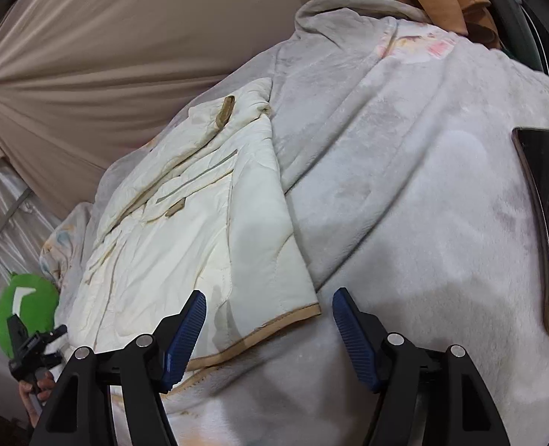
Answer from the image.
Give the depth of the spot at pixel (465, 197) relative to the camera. Approximately 10.3 centimetres
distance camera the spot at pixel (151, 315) Approximately 15.6 centimetres
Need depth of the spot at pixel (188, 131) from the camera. Approximately 35.2 centimetres
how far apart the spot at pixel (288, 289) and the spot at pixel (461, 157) Approximately 14.7 centimetres
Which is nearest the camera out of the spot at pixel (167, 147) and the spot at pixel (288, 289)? The spot at pixel (288, 289)
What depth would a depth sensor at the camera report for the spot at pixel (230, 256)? Approximately 15.1 centimetres
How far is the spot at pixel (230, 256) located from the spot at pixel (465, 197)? Approximately 15.6 centimetres
